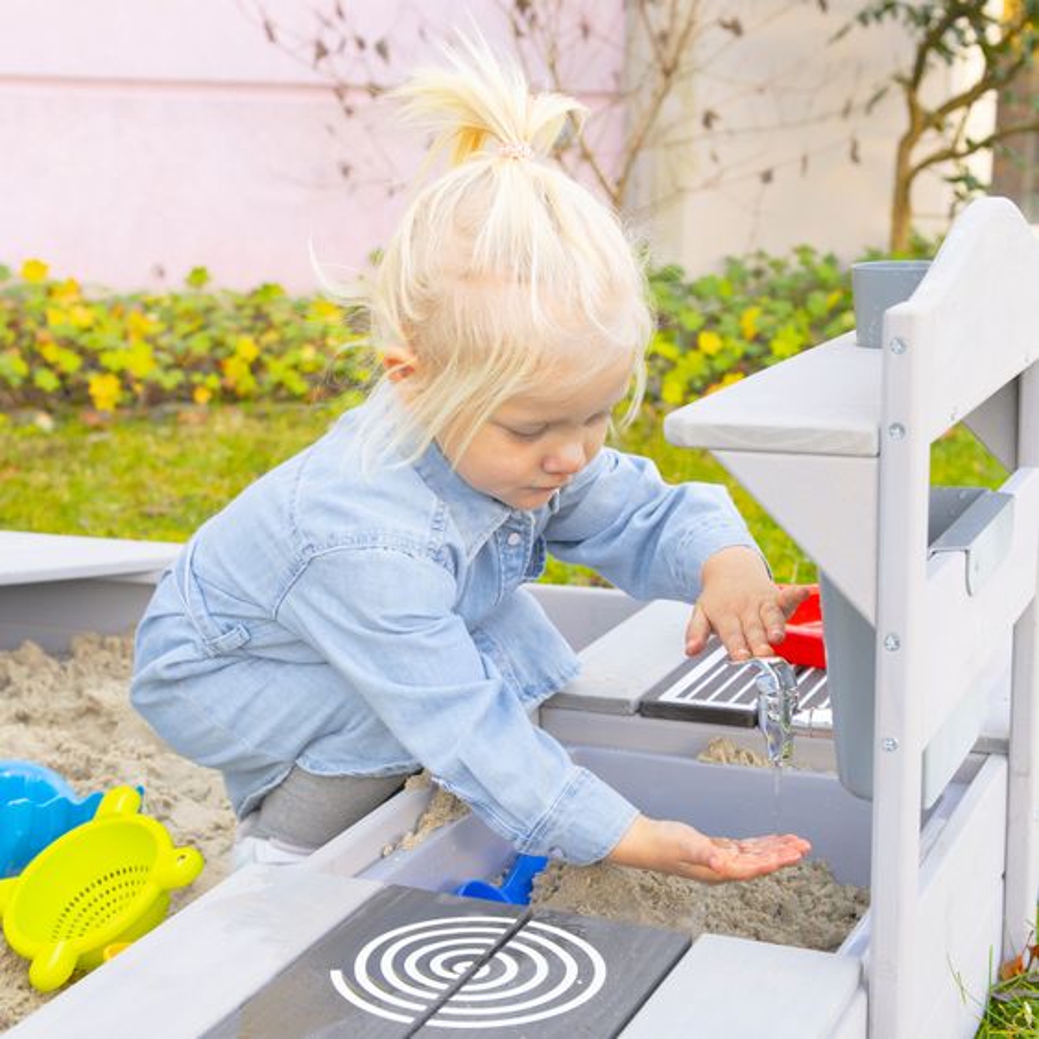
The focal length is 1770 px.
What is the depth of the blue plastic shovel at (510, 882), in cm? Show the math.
Opposite edges: (455, 889), (530, 901)
Physical size ≈ 8.1 cm
Apparent size = sqrt((530 - 455)^2 + (901 - 889)^2) = 76 px
Distance from the camera = focal length * physical size / apparent size = 1770 * 8.1 / 76 = 188.6 cm
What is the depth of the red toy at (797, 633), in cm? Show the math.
Opposite edges: (809, 587), (816, 669)
Physical size ≈ 10.7 cm
Apparent size = sqrt((816 - 809)^2 + (669 - 587)^2) = 82 px
Distance from the camera = focal length * physical size / apparent size = 1770 * 10.7 / 82 = 231.0 cm
